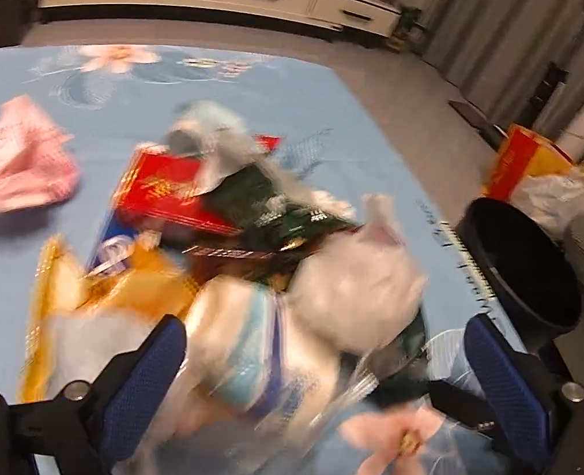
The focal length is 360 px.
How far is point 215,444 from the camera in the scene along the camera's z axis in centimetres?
19.1

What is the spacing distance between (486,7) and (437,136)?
130.9 centimetres

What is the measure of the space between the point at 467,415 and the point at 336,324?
0.283 feet

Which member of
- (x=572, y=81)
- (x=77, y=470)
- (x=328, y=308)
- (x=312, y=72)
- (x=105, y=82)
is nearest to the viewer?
(x=77, y=470)

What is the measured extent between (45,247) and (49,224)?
23 millimetres

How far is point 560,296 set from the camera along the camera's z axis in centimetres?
40.5

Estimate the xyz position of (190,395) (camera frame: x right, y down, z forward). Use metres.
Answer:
(-0.049, 0.075, 0.152)

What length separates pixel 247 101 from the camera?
43.0cm

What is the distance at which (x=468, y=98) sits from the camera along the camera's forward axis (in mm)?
2167

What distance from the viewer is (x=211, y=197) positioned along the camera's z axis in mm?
234

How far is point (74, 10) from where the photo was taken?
4.050ft

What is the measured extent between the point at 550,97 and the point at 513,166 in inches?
29.17

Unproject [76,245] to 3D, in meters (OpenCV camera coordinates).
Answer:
(-0.169, 0.008, 0.241)

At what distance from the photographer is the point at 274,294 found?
0.21 metres

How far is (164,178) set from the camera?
24.7 centimetres

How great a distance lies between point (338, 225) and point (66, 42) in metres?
1.61

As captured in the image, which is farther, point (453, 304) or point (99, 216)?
point (453, 304)

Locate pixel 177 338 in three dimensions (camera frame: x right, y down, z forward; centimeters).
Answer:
(-3.7, 3.3, 10.8)

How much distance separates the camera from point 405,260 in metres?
0.20

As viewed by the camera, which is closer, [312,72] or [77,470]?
[77,470]

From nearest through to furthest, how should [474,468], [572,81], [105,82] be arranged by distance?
[474,468]
[105,82]
[572,81]

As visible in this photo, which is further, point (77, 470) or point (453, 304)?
point (453, 304)

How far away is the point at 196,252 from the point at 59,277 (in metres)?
0.09
